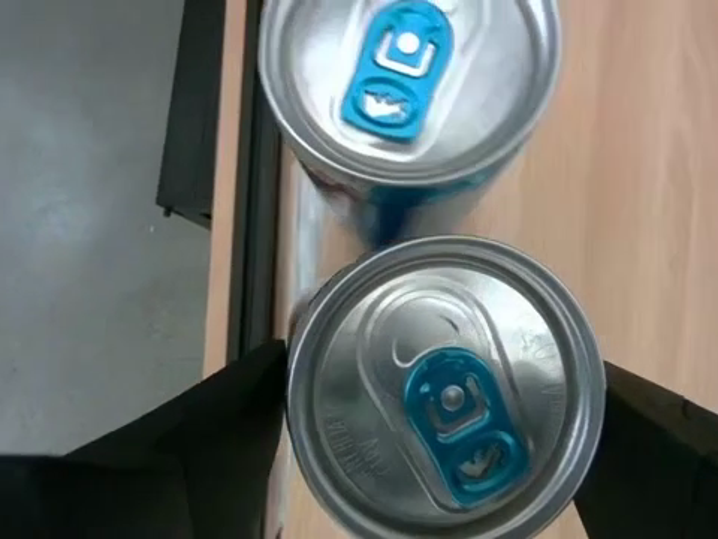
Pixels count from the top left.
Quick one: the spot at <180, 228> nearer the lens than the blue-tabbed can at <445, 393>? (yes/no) no
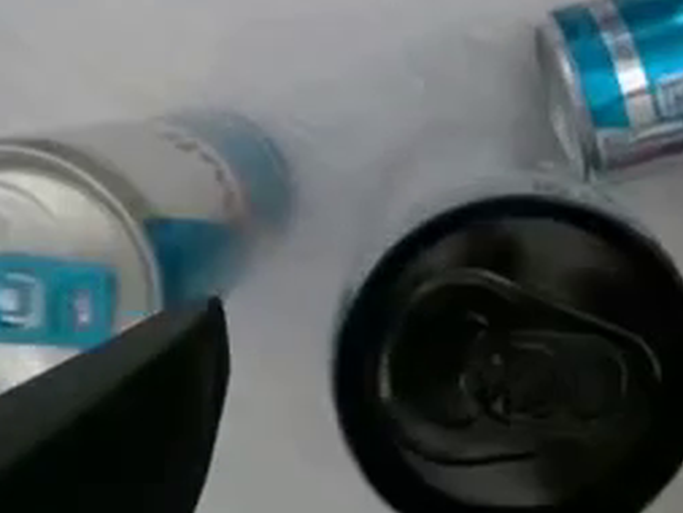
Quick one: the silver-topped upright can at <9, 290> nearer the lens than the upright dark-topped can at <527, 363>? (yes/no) no
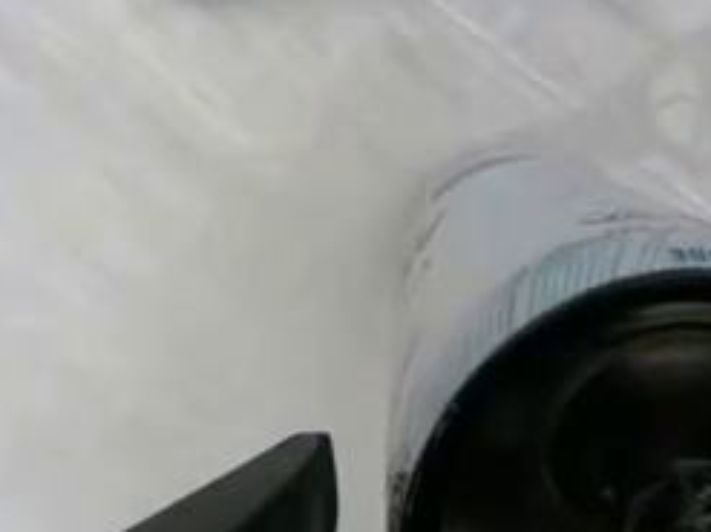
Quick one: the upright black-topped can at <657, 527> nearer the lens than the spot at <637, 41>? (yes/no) yes
